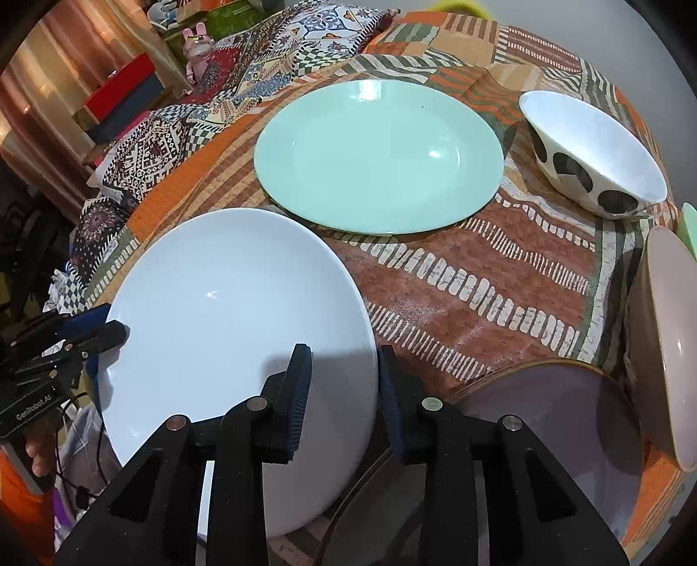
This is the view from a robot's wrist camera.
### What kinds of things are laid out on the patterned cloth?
plates and bowls

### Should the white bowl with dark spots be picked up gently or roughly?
gently

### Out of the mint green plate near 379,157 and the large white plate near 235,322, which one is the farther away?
the mint green plate

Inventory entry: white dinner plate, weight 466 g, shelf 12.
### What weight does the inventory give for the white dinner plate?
466 g

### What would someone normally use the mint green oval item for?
serving food

